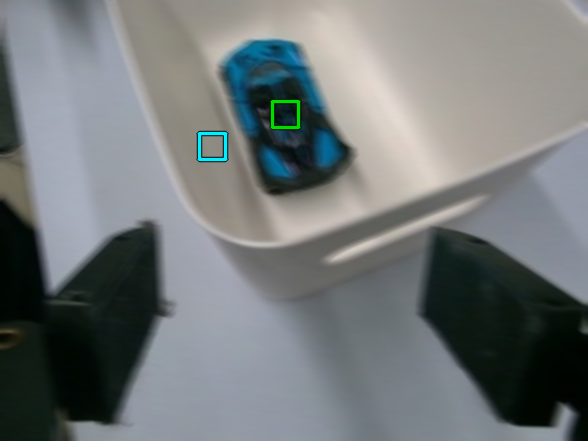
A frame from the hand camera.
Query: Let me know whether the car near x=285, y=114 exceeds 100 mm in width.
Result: nope
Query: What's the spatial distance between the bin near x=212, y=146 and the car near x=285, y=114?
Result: 73 mm
